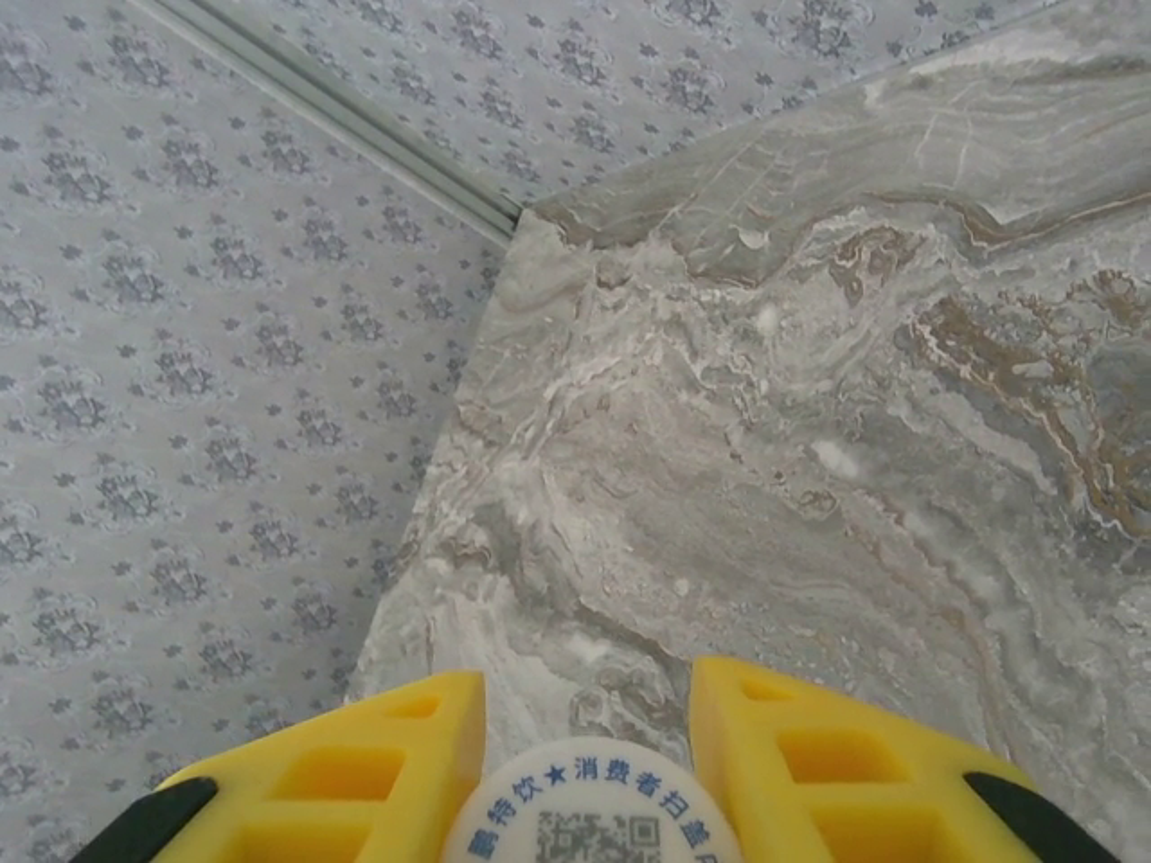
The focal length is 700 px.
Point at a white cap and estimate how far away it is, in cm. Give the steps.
Position in the image: (578, 799)
Edges: (468, 800), (711, 800)
Size in the image = 711 - 468 = 243 px
Real size: about 2.4 cm
Depth = focal length * real size / size in the image = 700 * 2.4 / 243 = 6.9 cm
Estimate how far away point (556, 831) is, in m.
0.067
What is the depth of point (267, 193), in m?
0.656
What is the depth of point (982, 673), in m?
0.278
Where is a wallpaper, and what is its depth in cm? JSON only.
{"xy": [238, 315], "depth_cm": 64.5}
